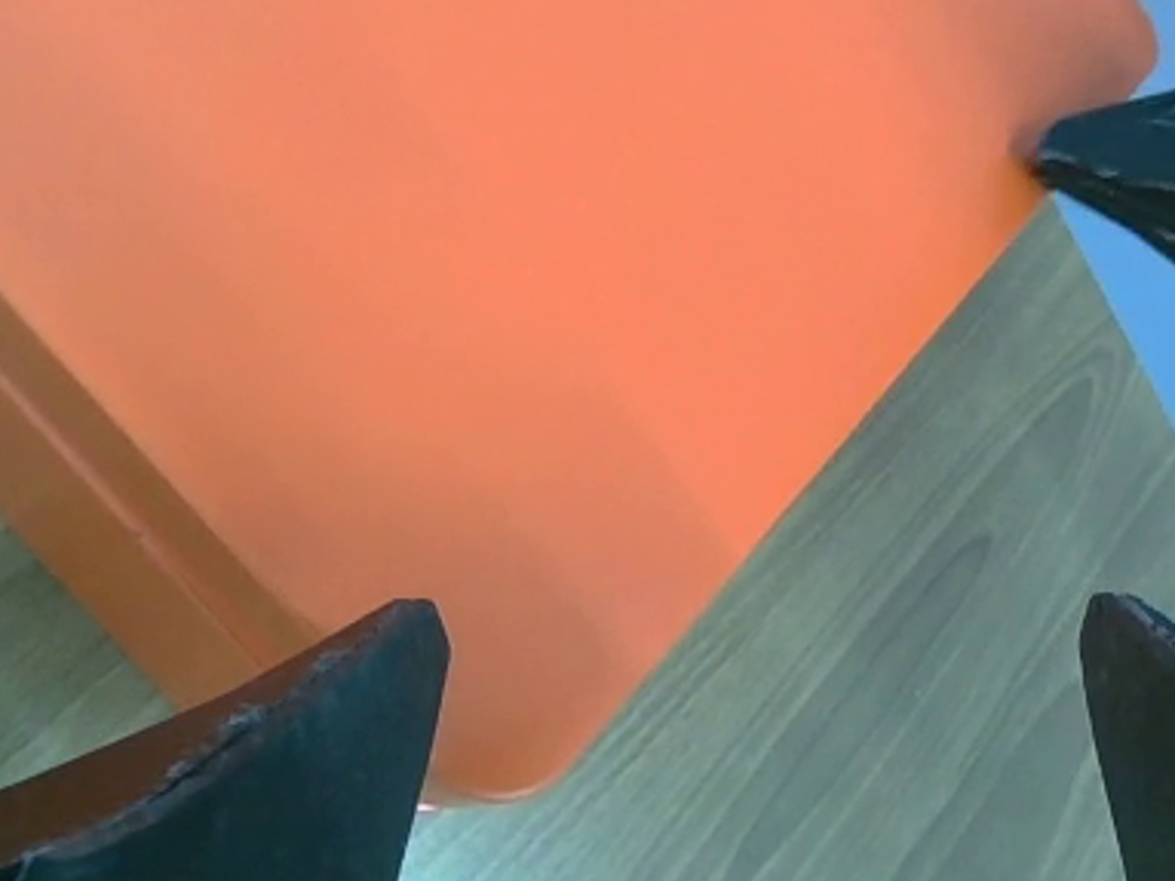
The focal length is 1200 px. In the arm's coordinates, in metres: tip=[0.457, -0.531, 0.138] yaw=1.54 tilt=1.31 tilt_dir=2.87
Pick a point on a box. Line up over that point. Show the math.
Box: at (394, 204)
Where the gripper would land: (568, 675)
Error right in the picture ~ -0.035 m
Error up in the picture ~ 0.067 m
Picture right, in the arm's axes = (cos(yaw), sin(yaw)) = (cos(1.54), sin(1.54)) = (0.031, 1.000)
Picture up, in the arm's axes = (-sin(yaw), cos(yaw)) = (-1.000, 0.031)
Move = error right * picture right + error up * picture up = -0.035 * (0.031, 1.000) + 0.067 * (-1.000, 0.031) = (-0.068, -0.033) m
Goal = tip + move = (0.457, -0.531) + (-0.068, -0.033) = (0.389, -0.564) m
Distance to move = sqrt((-0.068)**2 + (-0.033)**2) = 0.076 m
Lined up to begin with (within 0.02 m)? 0.076 >= 0.02, so no
